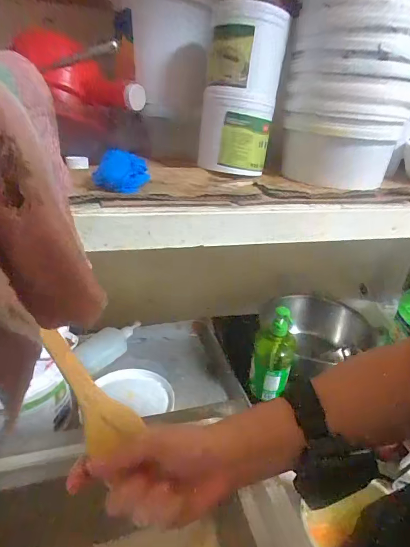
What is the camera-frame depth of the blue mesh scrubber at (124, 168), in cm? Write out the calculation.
Opposite edges: (92, 176), (150, 176)
True span across the view ≈ 8.2 cm
Span in the image = 150 − 92 = 58 px
Focal length ≈ 360 px
Depth = focal length × true span / span in the image = 360 × 8.2 / 58 = 50.9 cm
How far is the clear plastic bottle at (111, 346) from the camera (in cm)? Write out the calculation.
Opposite edges: (82, 365), (140, 323)
True span across the view ≈ 19.2 cm
Span in the image = √((140 − 82)² + (365 − 323)²) = 72 px
Depth = focal length × true span / span in the image = 360 × 19.2 / 72 = 96.0 cm
